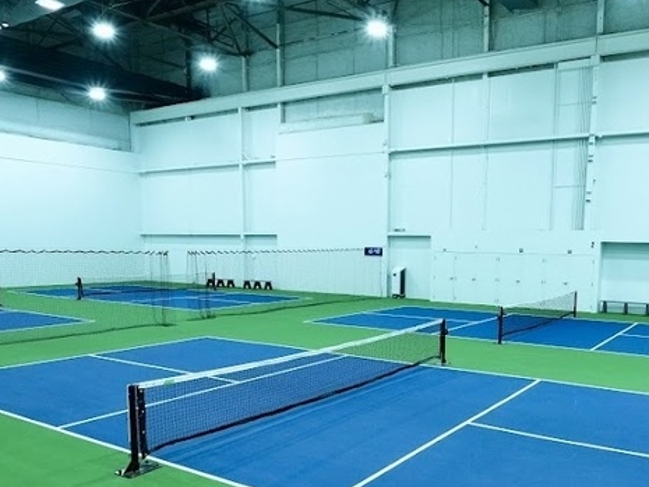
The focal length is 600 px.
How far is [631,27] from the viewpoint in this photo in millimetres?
19030

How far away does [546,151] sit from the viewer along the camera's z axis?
20362mm

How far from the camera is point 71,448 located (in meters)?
7.11

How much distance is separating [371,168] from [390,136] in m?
1.54

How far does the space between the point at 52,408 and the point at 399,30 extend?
2036 centimetres

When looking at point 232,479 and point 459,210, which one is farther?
point 459,210

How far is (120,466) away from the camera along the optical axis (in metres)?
6.46

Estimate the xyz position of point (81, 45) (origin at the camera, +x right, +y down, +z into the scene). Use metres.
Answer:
(-10.53, -8.80, 31.92)

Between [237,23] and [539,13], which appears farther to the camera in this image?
[237,23]

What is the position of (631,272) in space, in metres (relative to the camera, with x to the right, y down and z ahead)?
(10.58, 0.99, 18.67)

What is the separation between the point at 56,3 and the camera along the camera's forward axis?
2228 centimetres

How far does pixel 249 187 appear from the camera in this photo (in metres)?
30.2

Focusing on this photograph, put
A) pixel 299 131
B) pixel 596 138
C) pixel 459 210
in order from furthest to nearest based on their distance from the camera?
pixel 299 131, pixel 459 210, pixel 596 138

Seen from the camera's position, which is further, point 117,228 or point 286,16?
point 117,228

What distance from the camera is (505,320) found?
56.8 ft

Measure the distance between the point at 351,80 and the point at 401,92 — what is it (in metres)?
2.41

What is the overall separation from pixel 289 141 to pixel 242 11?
572cm

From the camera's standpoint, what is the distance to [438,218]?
76.3 feet

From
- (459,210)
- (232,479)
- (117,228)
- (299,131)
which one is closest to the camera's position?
(232,479)

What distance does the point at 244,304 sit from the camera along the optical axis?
2218 cm

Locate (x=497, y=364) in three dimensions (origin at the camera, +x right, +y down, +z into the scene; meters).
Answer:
(3.47, 2.39, 10.98)

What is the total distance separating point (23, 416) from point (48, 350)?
5110 mm

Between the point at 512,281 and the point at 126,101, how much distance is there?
73.6 ft
